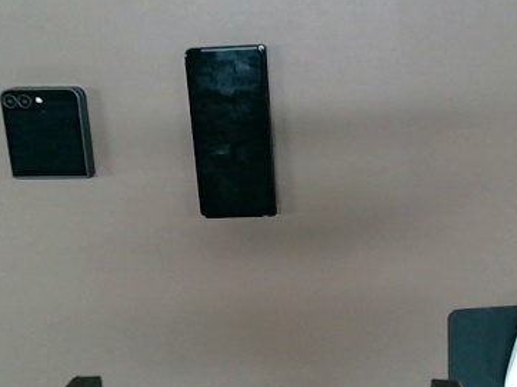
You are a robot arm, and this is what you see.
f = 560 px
### need width of the black phone near [227, 76]
Roughly is fine.
The estimated width of the black phone near [227, 76] is 7 cm.

### Measure longest side of the black phone near [227, 76]. Roughly is fine.
From one end to the other, the black phone near [227, 76] is roughly 16 cm.

